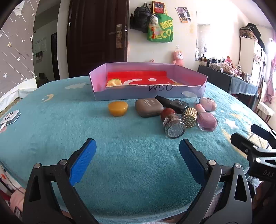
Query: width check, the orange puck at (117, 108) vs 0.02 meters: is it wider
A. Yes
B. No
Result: A
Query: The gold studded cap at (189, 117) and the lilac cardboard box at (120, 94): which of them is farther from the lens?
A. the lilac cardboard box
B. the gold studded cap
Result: A
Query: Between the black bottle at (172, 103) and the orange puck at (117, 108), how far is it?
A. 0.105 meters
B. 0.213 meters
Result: A
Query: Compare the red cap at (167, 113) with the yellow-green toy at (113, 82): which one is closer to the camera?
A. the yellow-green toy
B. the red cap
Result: B
